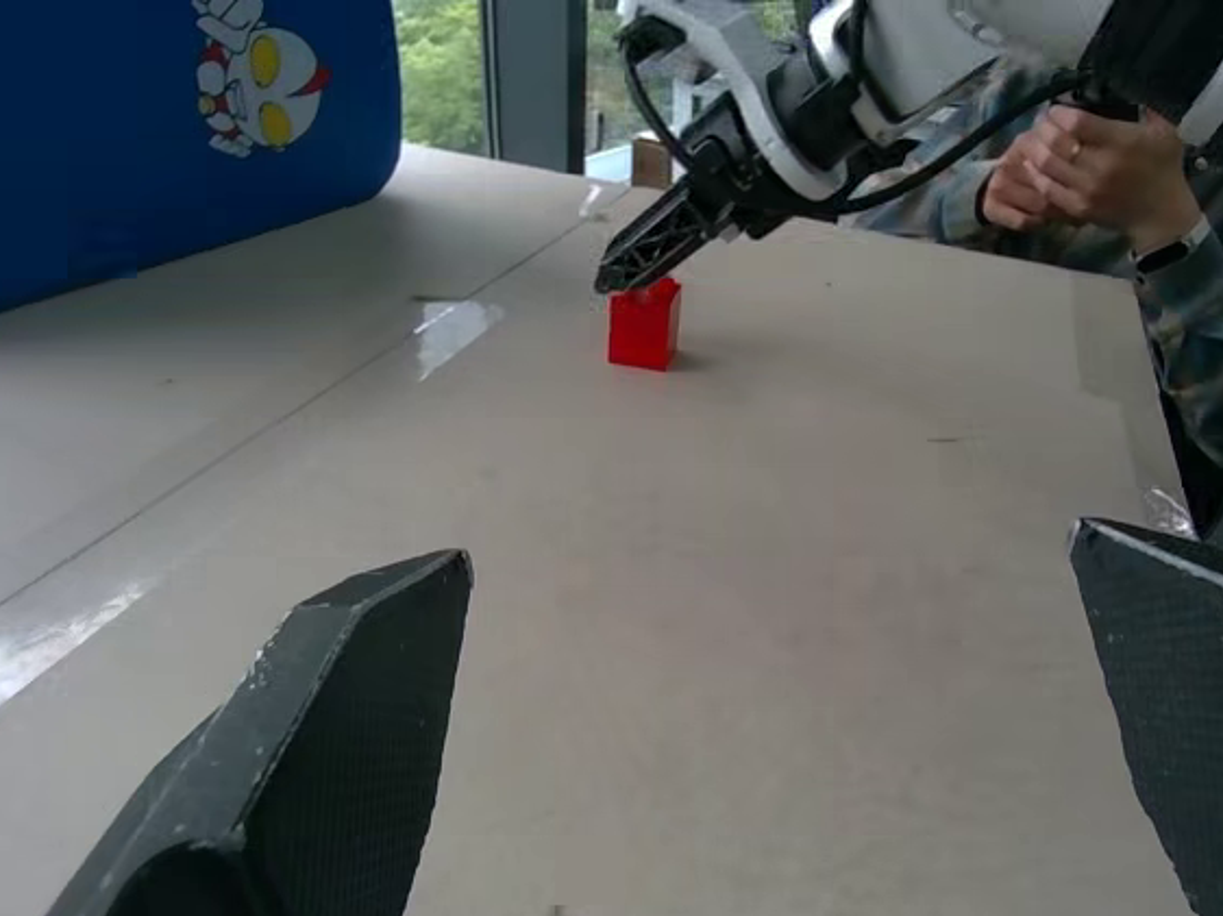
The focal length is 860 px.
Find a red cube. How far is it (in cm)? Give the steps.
Pixel: (643, 314)
Endpoints: (645, 288), (645, 366)
Apparent size = 366 - 288 = 78 px
True size ~ 3.7 cm
Distance from the camera = focal length * true size / apparent size = 860 * 3.7 / 78 = 40.8 cm
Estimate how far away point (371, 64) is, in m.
0.502
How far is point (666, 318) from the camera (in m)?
0.407
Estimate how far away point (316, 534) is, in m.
0.296
